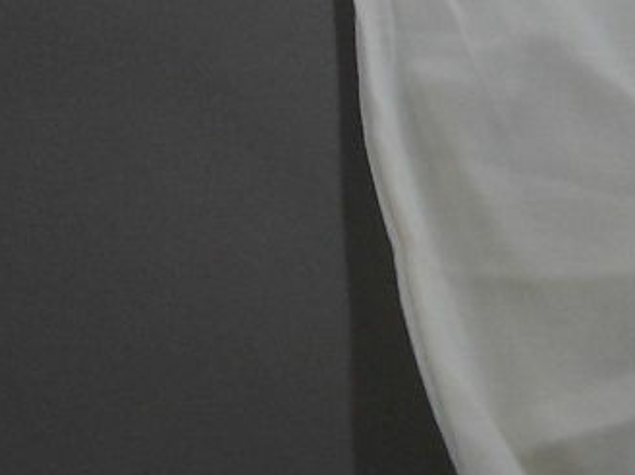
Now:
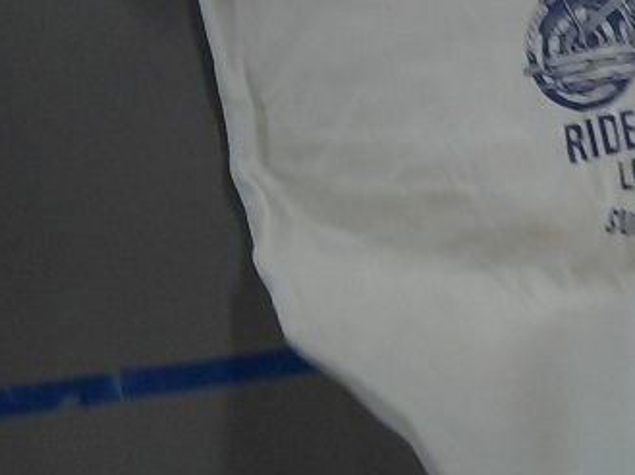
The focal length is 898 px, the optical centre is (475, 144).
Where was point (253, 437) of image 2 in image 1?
out of view
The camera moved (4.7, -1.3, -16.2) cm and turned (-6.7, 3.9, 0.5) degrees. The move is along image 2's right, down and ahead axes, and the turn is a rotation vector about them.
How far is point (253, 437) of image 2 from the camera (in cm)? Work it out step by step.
Match in image 1: out of view, so can't triangulate
Estimated depth ≈ 33.3 cm
